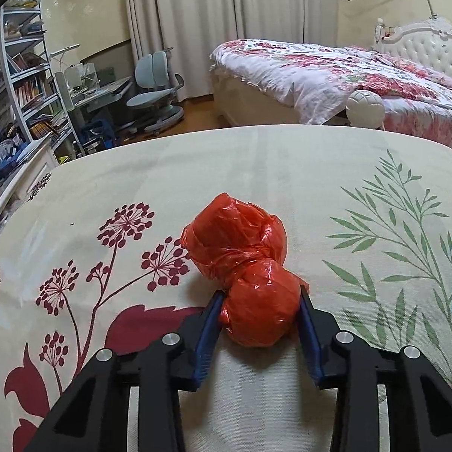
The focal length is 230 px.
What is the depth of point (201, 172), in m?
0.213
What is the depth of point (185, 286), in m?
0.134
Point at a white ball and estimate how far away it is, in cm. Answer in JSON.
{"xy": [365, 110], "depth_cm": 39.9}
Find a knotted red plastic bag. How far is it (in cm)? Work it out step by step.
Pixel: (236, 244)
Endpoints: (214, 198), (283, 335)
Size in pixels = sqrt((283 - 214)^2 + (335 - 198)^2) = 153 px
Actual size ≈ 6.8 cm
Depth = focal length * actual size / size in pixels = 230 * 6.8 / 153 = 10.2 cm
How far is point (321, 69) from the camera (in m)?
0.526
